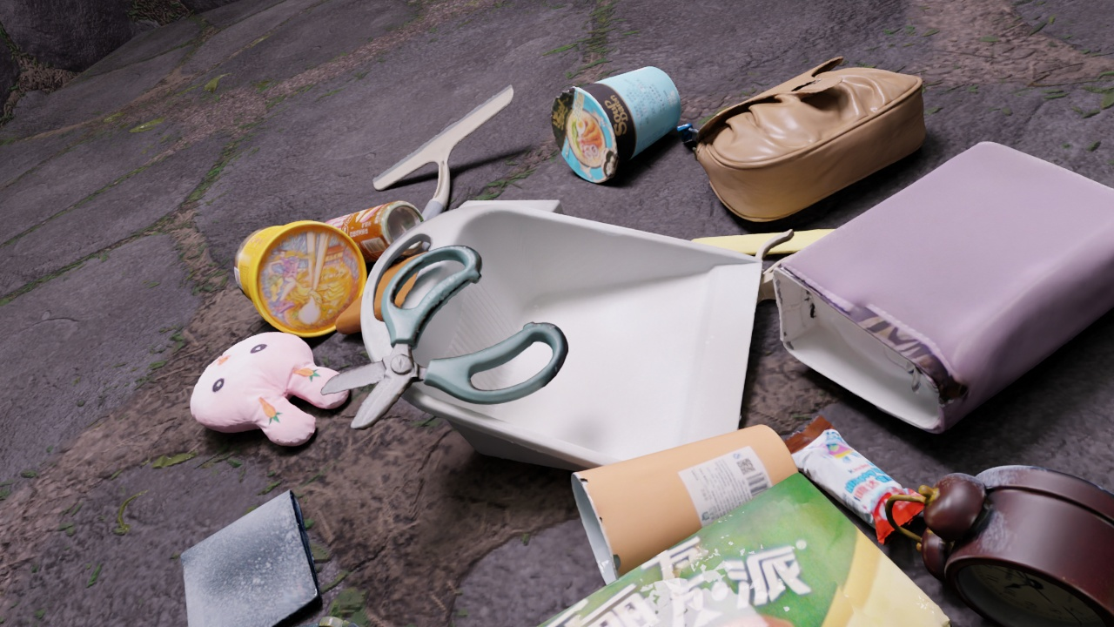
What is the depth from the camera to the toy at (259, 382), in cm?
75.0
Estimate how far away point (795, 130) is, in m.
0.696
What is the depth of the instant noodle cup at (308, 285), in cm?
85.0
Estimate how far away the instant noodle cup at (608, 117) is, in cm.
90.4
